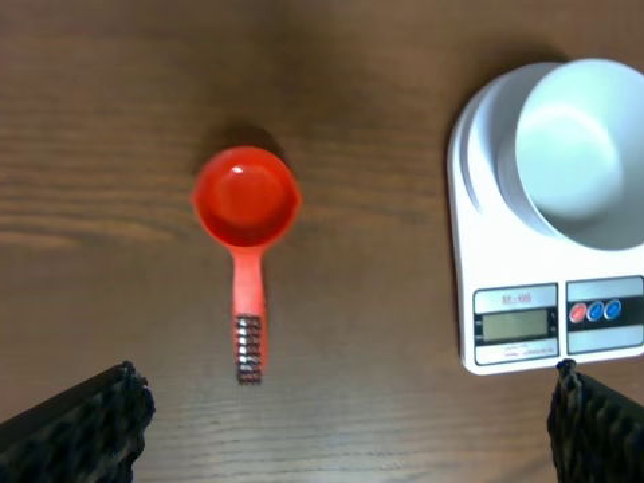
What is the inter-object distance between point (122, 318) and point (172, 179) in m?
0.099

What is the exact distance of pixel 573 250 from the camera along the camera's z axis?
1.002ft

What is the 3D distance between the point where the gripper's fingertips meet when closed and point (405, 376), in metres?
0.232

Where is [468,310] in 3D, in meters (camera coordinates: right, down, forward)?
(0.103, 0.048, 0.299)

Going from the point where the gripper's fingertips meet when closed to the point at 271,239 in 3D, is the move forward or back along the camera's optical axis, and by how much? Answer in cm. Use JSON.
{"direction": "forward", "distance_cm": 19.0}

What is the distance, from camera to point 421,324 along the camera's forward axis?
1.035ft

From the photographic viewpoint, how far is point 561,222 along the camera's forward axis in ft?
0.945

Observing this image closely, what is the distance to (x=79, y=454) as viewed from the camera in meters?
0.080

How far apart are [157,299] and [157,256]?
2.9cm

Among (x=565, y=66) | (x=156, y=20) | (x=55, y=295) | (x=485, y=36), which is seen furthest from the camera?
(x=485, y=36)

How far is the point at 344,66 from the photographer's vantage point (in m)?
0.327

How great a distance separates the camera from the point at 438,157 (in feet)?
1.073

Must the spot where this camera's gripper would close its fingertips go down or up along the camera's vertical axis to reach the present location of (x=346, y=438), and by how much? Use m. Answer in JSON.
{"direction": "down", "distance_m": 0.104}

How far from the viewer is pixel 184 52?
12.47 inches

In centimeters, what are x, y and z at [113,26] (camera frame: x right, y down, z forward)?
(-14.5, -15.1, 31.4)

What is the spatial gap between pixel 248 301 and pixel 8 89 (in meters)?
0.215

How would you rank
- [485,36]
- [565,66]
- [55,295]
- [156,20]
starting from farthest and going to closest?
[485,36] → [156,20] → [55,295] → [565,66]

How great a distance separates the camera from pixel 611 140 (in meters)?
0.291

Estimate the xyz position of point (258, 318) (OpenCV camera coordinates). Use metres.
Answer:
(-0.041, 0.050, 0.289)

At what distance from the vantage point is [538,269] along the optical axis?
11.94 inches

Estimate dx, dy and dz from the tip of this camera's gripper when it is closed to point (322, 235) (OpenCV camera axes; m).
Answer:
(-0.005, -0.038, 0.219)

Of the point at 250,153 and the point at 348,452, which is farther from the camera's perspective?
the point at 348,452

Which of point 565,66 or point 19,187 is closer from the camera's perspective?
point 565,66

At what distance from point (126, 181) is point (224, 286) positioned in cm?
9.7

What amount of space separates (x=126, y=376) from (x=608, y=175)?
325 millimetres

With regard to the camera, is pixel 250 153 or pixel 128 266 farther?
pixel 128 266

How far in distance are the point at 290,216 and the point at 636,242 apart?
214 millimetres
